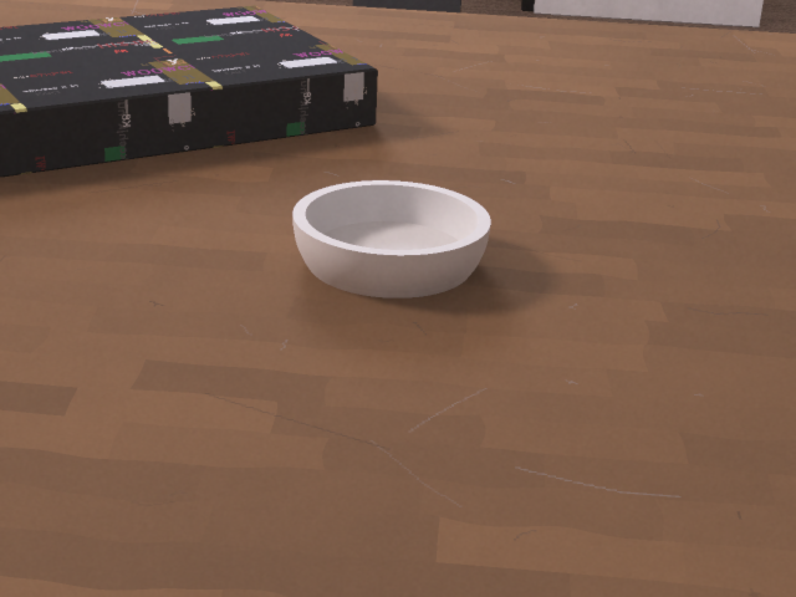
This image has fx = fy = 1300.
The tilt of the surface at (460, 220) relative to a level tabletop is 79°.
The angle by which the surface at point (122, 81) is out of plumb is 90°.
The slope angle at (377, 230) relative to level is 0°.
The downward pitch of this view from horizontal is 26°.
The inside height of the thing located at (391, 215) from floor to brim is 0.011m.
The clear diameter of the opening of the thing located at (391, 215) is 0.049m.
